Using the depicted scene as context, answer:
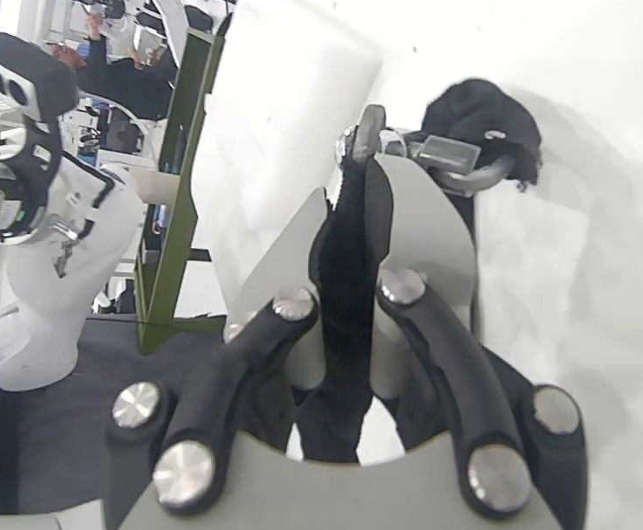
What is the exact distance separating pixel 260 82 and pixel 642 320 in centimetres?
40.3

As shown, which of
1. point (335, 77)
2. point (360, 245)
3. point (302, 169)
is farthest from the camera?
point (302, 169)

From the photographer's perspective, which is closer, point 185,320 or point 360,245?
point 360,245

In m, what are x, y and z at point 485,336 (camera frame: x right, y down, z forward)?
(0.077, 0.033, 0.196)

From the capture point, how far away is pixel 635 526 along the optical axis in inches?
5.54

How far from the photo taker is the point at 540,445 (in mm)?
67

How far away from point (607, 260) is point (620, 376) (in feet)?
0.134

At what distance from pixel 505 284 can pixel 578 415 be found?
124 mm

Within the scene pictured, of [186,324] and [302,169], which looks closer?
[302,169]

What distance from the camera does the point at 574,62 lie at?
0.155 metres

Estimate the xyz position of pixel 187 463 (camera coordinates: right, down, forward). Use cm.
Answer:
(-1.9, 2.8, 6.5)

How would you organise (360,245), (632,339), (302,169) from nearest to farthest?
1. (360,245)
2. (632,339)
3. (302,169)

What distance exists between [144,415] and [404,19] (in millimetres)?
269

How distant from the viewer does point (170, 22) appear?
7.176 feet

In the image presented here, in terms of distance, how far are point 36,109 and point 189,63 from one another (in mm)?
837

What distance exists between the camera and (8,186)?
0.985 feet

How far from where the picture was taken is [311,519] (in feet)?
0.193

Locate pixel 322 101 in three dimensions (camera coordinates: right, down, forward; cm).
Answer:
(0.1, -11.3, 27.8)

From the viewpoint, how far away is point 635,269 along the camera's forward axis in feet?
0.458

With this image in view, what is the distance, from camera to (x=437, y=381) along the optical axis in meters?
0.076

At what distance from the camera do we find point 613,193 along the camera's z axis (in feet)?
0.475

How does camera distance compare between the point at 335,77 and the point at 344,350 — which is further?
the point at 335,77
